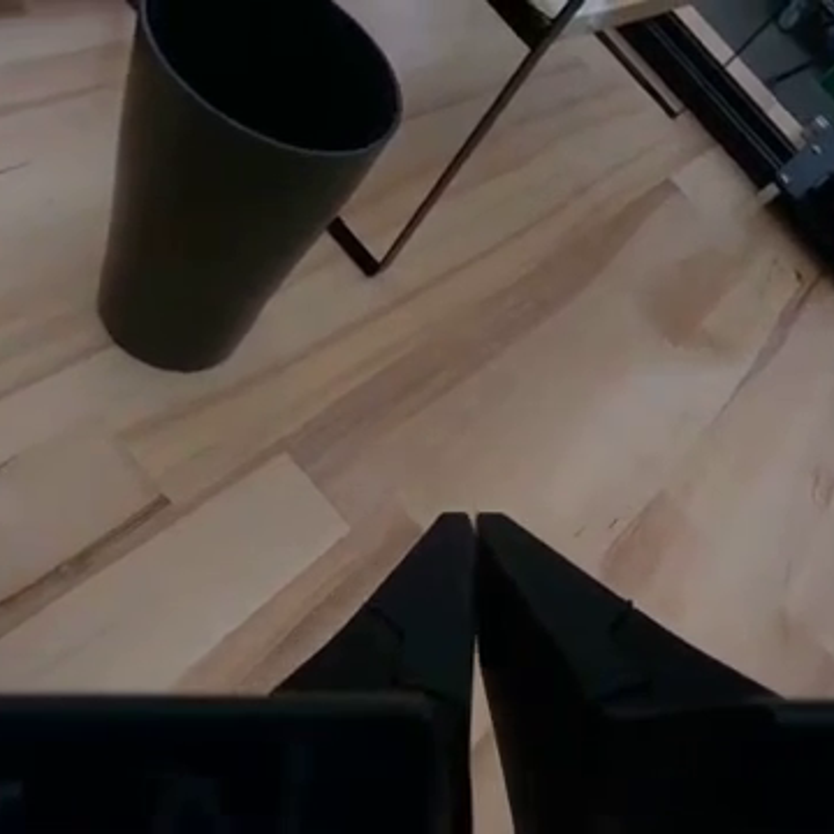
In a 180-degree rotated copy of this photo, is the gripper to the left of the black cup?
Answer: yes
Which way, left or right, should the robot turn its wrist to bring the black cup to the middle of the picture?
Answer: left
